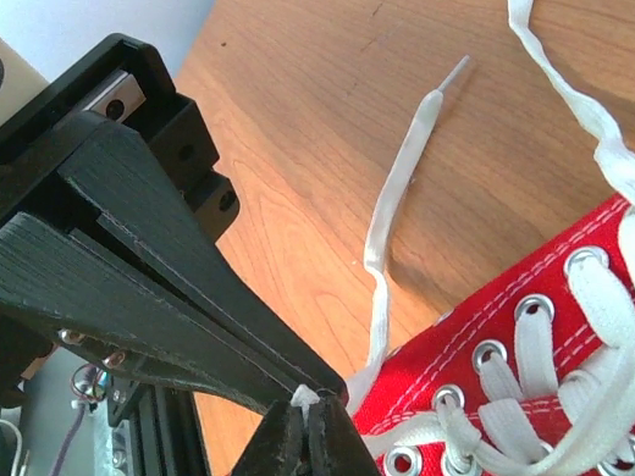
What's the range from the camera to the point at [318, 339]? Roughly is fine.
24 cm
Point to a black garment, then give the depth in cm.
The camera can't see the black garment from here.
how far away is the point at [537, 15] from the camera in this shot
Roughly is fine.
20 cm
